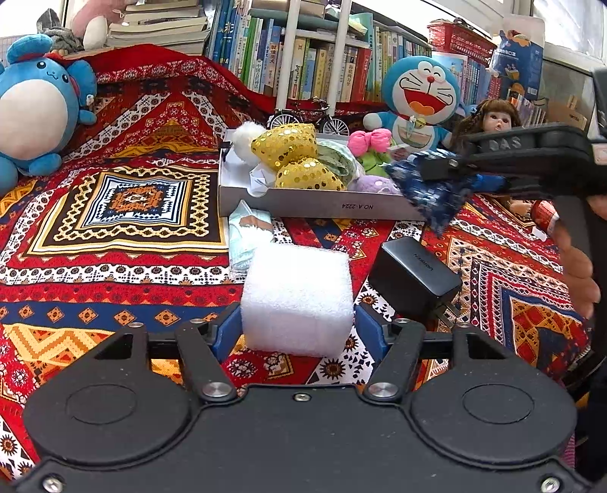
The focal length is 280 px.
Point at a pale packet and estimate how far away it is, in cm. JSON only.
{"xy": [249, 231], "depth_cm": 24.6}
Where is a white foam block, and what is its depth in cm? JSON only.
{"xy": [298, 298], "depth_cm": 12.8}
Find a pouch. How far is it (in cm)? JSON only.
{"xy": [433, 193], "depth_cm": 19.8}
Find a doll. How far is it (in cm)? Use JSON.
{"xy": [489, 121], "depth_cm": 45.9}
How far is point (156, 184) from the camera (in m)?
0.309
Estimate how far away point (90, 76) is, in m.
0.324
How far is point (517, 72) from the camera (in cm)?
59.5
